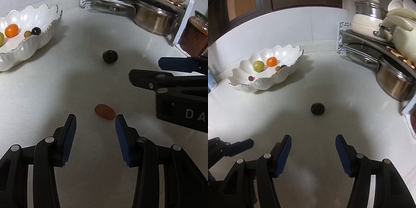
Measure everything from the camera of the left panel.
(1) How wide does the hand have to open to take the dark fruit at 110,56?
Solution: around 0.030 metres
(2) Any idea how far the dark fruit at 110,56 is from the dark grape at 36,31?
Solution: around 0.195 metres
